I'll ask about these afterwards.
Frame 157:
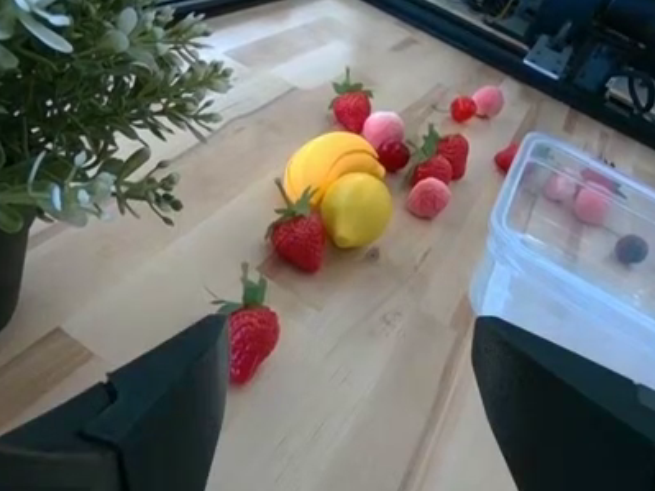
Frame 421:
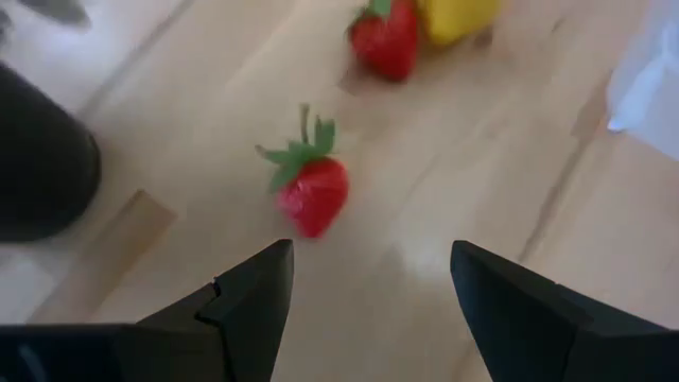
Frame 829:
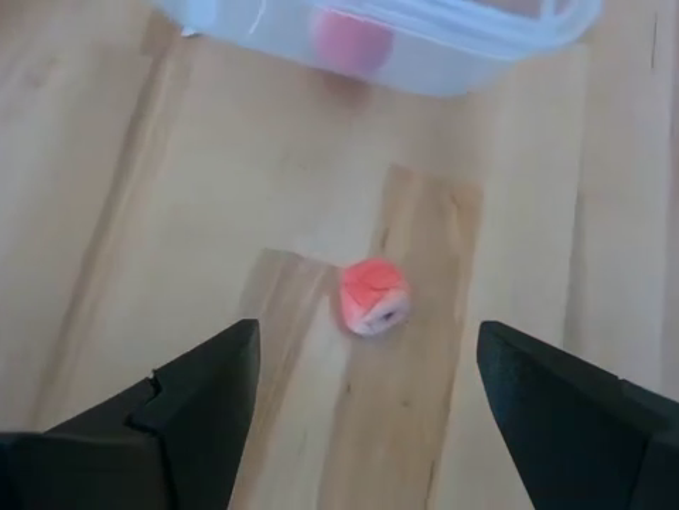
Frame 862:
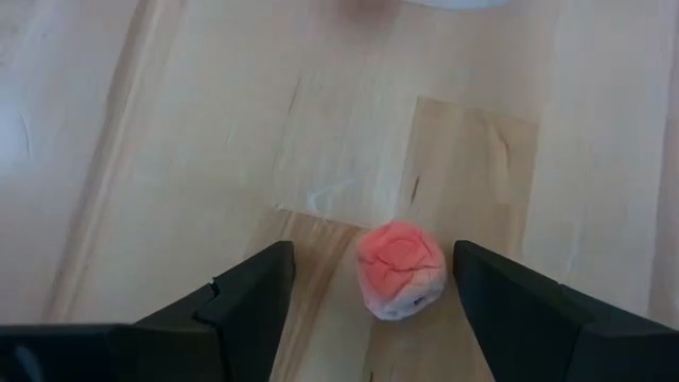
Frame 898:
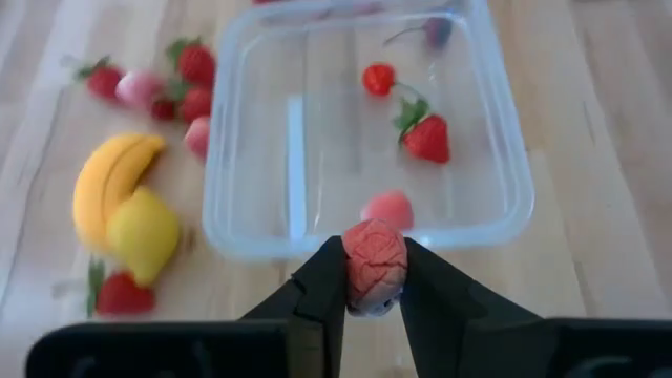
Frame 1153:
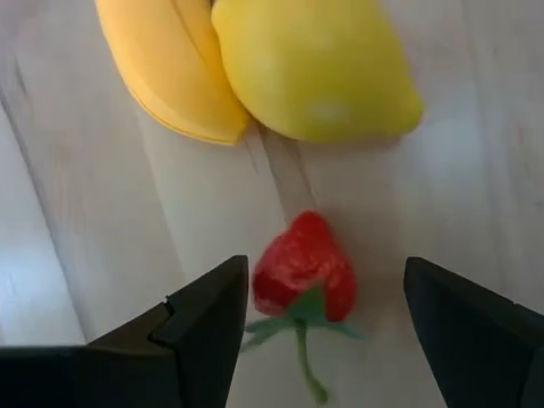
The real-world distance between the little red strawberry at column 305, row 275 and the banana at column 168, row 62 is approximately 7 cm.
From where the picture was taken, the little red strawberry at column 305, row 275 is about 11 cm away.
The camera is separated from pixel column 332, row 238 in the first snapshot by 35 cm.
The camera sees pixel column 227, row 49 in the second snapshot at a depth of 17 cm.
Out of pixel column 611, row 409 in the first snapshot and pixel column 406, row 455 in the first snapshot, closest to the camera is pixel column 611, row 409 in the first snapshot.
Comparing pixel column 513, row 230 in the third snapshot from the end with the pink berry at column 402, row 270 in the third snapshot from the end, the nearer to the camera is the pink berry at column 402, row 270 in the third snapshot from the end.
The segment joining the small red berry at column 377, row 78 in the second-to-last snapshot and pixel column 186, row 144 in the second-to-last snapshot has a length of 15 cm.
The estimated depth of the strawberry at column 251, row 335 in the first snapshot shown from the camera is 25 cm.
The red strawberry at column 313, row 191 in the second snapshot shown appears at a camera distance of 14 cm.
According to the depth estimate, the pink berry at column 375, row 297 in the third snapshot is 16 cm from the camera.
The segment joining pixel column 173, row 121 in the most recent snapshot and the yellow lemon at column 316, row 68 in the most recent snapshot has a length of 5 cm.
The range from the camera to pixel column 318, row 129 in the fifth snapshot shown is 27 cm.
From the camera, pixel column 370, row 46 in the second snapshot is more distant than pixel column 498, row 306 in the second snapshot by 8 cm.
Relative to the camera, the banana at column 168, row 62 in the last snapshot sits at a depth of 11 cm.
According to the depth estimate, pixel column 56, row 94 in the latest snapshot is 15 cm from the camera.
